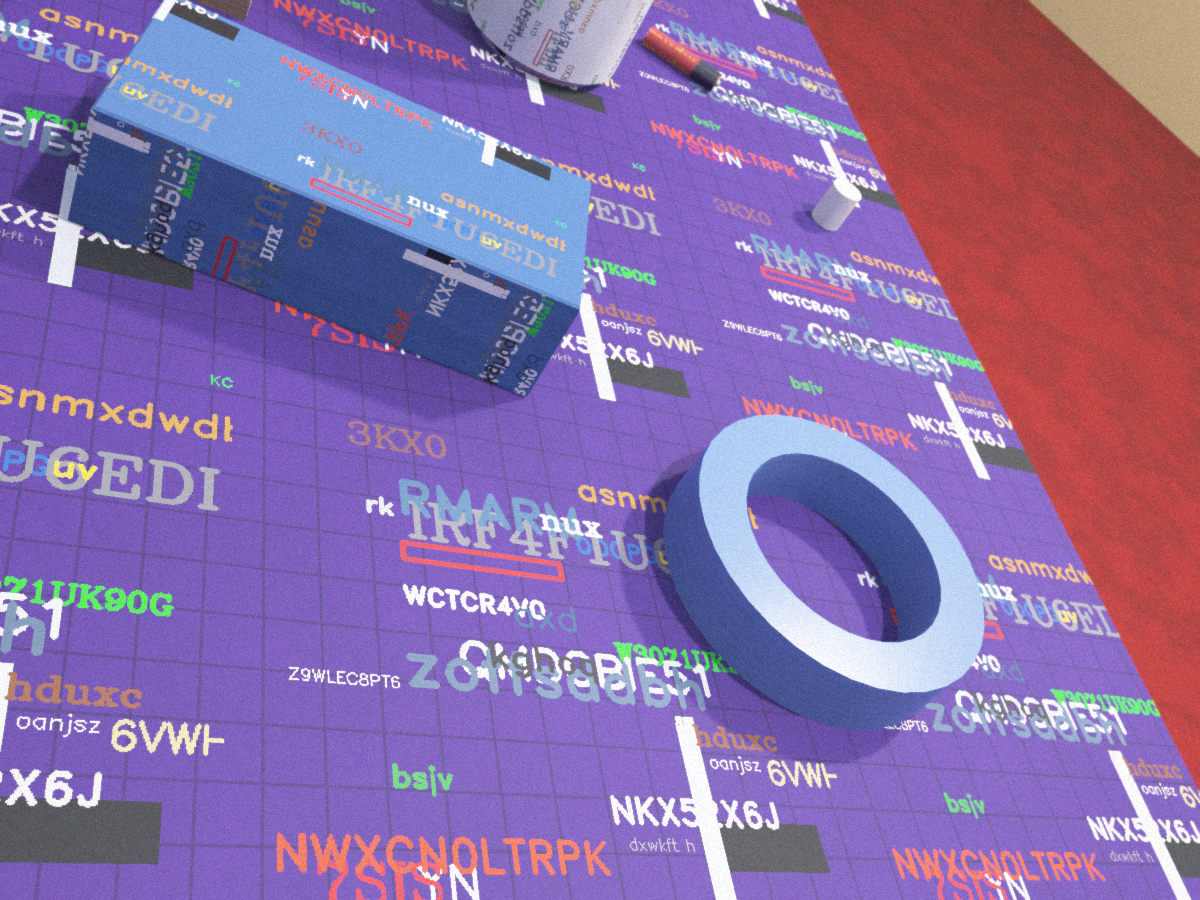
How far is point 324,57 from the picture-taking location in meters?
0.488

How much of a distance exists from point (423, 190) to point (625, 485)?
0.116m

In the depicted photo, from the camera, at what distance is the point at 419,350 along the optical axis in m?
0.397

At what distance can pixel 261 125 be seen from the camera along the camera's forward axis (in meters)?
0.368

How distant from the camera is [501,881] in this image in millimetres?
292

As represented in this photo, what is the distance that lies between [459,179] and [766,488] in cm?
15.2

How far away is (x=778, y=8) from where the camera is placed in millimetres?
755

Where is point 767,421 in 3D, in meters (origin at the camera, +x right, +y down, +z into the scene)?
(0.059, -0.010, 0.423)

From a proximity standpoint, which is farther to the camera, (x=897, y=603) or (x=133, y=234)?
(x=897, y=603)

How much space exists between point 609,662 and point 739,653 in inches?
1.70

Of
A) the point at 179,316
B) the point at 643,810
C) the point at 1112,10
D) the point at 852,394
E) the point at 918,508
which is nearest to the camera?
the point at 643,810

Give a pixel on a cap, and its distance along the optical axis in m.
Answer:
(836, 205), 0.582 m

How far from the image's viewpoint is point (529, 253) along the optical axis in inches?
15.29

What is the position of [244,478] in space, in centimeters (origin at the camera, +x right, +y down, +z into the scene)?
(-9.9, 0.8, 33.5)

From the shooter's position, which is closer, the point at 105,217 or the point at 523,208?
the point at 105,217

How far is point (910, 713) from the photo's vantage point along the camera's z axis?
1.265 ft

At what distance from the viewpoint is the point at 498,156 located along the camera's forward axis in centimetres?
41.7

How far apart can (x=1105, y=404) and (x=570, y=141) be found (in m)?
1.854
